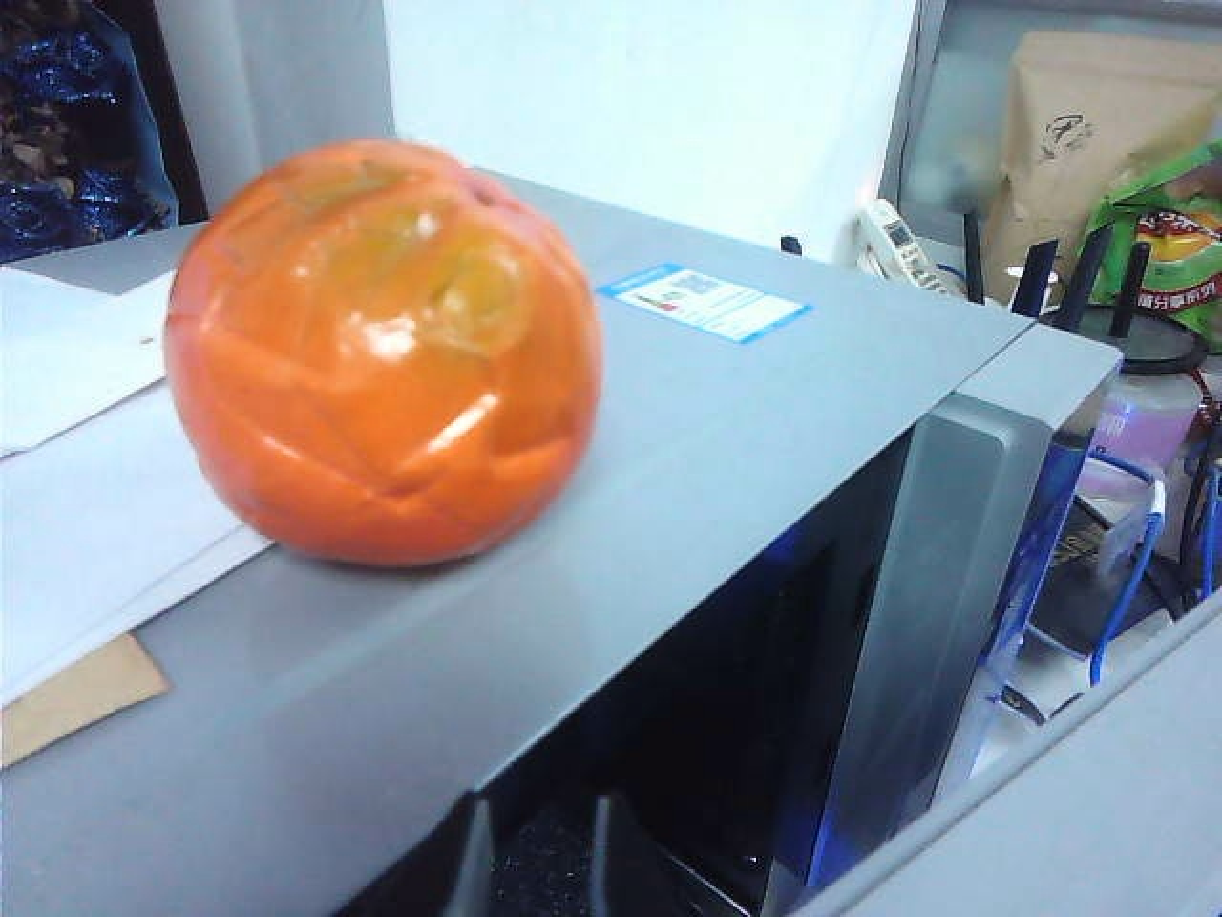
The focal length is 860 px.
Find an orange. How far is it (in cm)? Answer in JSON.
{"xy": [384, 348], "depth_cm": 13.3}
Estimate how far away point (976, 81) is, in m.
1.00
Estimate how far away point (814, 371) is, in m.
0.25
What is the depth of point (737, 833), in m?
0.32
